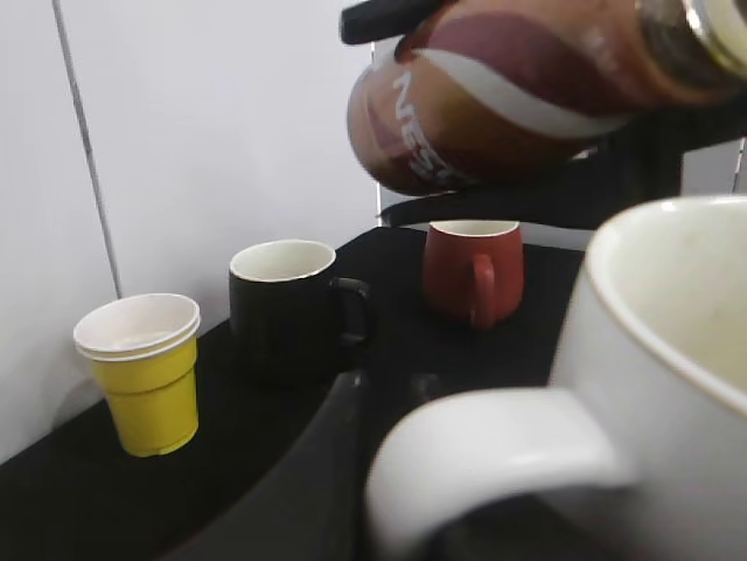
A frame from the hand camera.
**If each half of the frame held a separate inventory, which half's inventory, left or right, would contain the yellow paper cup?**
Left.

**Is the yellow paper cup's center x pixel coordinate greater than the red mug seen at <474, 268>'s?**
No.

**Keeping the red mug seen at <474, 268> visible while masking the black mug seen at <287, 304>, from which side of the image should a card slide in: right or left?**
Left.

